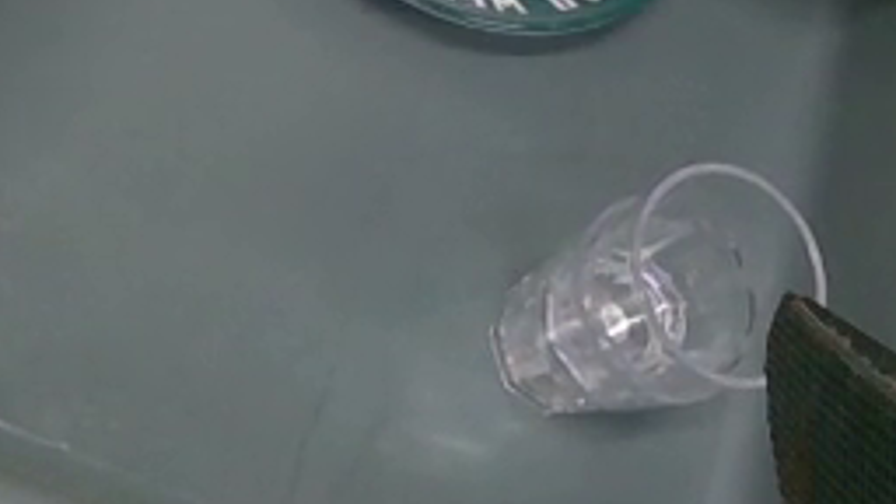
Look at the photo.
Turning the picture 90 degrees anticlockwise into portrait, which half would hold the cup, the top or bottom?
(A) top (B) bottom
A
If you push the cup toward the centre of the photo, on which side of it are you, right or left?
(A) right (B) left
A
